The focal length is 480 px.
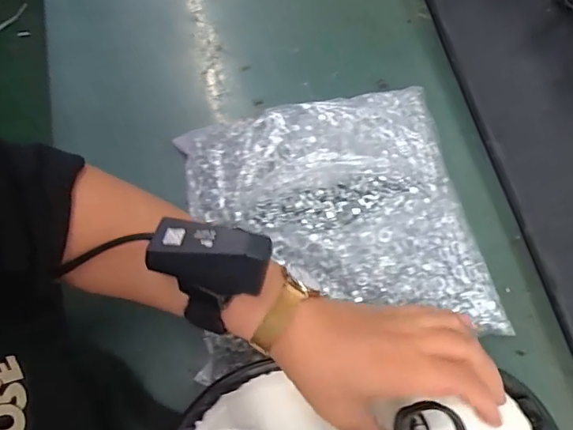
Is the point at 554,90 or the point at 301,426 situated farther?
the point at 554,90

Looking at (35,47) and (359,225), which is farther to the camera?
(35,47)

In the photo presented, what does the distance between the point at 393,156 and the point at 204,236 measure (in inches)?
9.24

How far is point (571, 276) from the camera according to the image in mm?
417

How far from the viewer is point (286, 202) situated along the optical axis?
0.44 m

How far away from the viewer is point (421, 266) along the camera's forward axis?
405 mm

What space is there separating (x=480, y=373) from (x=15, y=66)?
1656 mm

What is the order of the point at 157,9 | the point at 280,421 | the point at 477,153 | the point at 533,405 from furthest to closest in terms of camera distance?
the point at 157,9
the point at 477,153
the point at 280,421
the point at 533,405

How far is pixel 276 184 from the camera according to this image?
433mm

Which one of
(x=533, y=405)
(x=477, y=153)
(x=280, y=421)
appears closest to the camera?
(x=533, y=405)

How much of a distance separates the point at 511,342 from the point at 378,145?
8.24 inches

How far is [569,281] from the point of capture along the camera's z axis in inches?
16.37

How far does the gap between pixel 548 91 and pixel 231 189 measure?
1.103 ft

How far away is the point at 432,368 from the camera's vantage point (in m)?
0.29

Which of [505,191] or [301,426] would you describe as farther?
[505,191]

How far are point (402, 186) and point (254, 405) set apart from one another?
225 millimetres

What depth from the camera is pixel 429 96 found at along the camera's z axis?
1.627ft

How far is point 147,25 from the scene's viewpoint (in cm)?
57.6

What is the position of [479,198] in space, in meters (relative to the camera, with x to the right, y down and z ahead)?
(0.183, -0.015, 0.458)

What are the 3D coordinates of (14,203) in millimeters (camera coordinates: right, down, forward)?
(-165, -7, 292)

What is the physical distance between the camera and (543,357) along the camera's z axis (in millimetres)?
413

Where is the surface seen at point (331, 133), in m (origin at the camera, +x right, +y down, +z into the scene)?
(0.043, -0.078, 0.459)

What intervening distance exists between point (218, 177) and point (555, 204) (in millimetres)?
310
